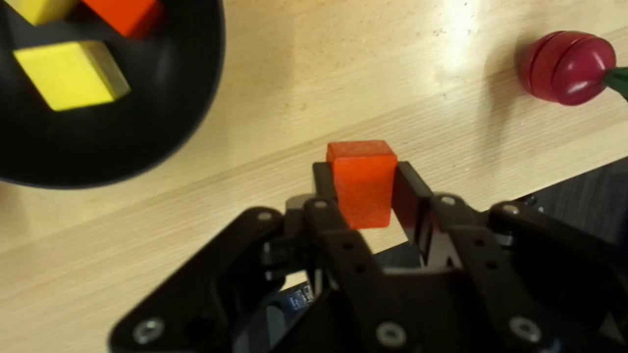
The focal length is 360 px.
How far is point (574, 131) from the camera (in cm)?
33.1
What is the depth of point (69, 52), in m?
0.207
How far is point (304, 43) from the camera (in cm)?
27.3
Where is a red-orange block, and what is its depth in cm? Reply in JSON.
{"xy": [365, 196], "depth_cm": 16.2}
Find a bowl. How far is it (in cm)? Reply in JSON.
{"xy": [167, 122], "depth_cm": 24.0}
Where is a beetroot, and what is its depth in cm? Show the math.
Pixel: (569, 67)
Edge pixels: (573, 31), (573, 105)
Size in the image = 105 - 31 = 74 px
Physical size: about 5.2 cm
Distance from the camera = focal length * physical size / size in the image = 360 * 5.2 / 74 = 25.3 cm
